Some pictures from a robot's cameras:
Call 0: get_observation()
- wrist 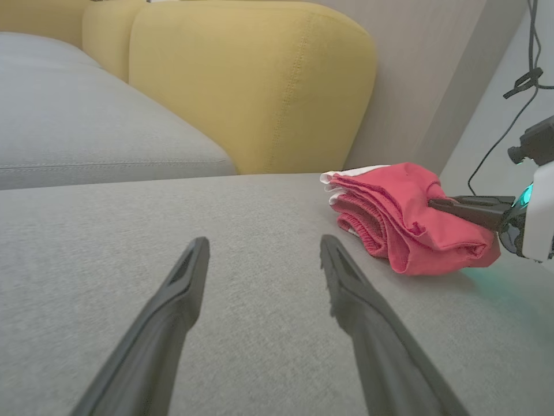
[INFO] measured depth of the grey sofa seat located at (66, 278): 0.185 m.
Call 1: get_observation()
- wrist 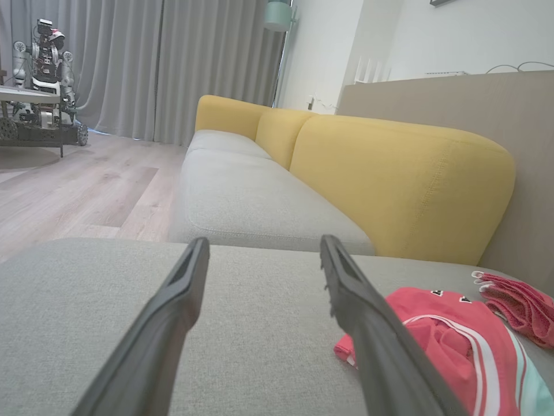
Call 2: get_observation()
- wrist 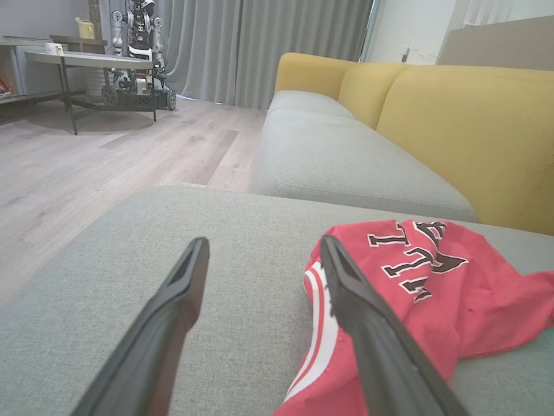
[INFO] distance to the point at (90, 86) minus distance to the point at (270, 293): 2.389 m.
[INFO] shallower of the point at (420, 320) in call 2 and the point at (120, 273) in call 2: The point at (420, 320) in call 2.
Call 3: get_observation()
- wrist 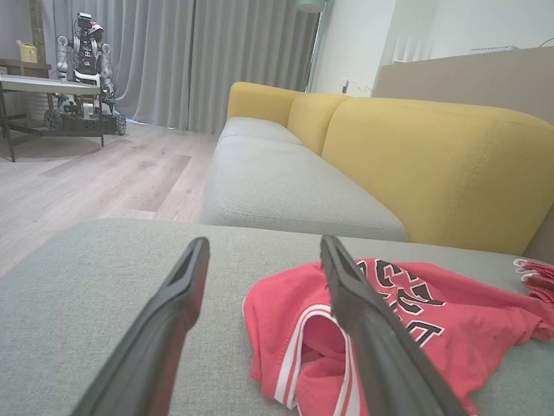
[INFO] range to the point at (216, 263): 0.398 m.
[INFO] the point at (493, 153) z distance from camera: 0.673 m.
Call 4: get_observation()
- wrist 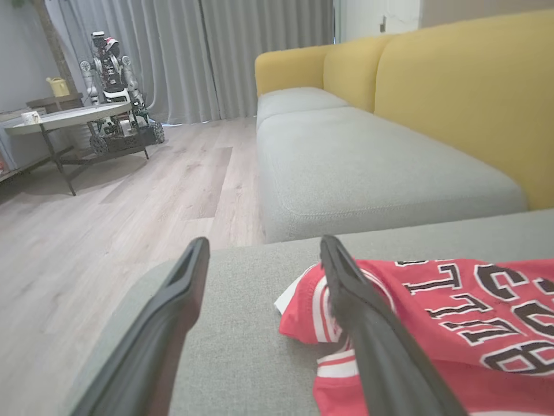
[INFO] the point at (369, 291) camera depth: 0.077 m.
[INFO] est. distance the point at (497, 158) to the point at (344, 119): 0.541 m.
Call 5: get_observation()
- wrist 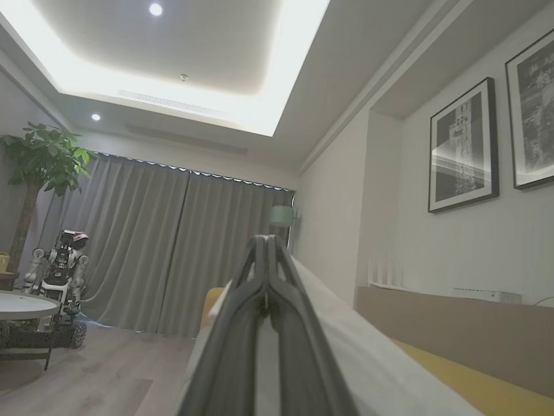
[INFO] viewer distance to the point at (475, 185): 1.230 m.
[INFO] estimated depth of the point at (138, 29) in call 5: 1.975 m.
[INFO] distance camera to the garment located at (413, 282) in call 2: 0.234 m.
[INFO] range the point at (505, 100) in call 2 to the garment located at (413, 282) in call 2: 0.787 m.
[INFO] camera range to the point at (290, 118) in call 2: 1.250 m.
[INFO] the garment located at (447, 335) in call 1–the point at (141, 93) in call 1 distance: 3.676 m.
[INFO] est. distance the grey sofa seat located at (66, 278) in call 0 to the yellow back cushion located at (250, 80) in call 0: 0.560 m.
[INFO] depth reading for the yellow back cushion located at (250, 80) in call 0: 0.624 m.
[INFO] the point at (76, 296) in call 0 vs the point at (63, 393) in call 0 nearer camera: The point at (63, 393) in call 0.
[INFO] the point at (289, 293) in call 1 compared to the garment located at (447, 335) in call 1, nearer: The garment located at (447, 335) in call 1.
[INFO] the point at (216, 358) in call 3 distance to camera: 0.261 m.
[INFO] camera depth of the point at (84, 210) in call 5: 3.204 m.
